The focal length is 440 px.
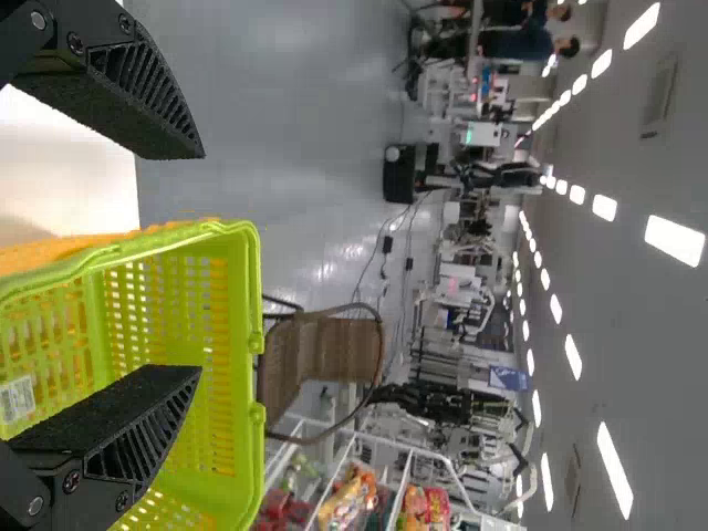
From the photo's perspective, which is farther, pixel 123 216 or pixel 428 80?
pixel 428 80

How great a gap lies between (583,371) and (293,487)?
18.071ft

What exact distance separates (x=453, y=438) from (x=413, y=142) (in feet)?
11.684

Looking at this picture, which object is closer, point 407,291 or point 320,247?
point 320,247

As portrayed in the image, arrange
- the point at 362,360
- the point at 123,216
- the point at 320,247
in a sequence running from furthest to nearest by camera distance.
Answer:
1. the point at 320,247
2. the point at 362,360
3. the point at 123,216

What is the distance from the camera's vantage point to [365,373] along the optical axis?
1.990 m

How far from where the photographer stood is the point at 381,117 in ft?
13.280

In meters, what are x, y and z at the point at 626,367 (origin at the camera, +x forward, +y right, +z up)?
(4.565, 2.900, -1.131)

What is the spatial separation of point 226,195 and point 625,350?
4633 millimetres

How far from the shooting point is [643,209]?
4667mm

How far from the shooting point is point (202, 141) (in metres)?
1.712

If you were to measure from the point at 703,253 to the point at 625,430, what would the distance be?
2.063 metres

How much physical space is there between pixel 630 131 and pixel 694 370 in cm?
347.5

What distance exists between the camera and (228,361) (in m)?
0.455

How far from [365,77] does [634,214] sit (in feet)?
11.760

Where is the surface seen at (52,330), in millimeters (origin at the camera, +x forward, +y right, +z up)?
(436, -305, -70)

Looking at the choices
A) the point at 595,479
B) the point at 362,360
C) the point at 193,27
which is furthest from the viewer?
the point at 595,479

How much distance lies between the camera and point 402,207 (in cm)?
553.1

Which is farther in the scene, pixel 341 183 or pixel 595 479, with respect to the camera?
pixel 595 479

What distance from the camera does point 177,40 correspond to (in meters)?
1.522

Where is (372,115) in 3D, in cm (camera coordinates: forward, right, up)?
(377.5, 16.6, 126.8)

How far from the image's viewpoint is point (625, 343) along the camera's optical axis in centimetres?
469.1

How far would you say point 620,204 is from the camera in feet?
17.986
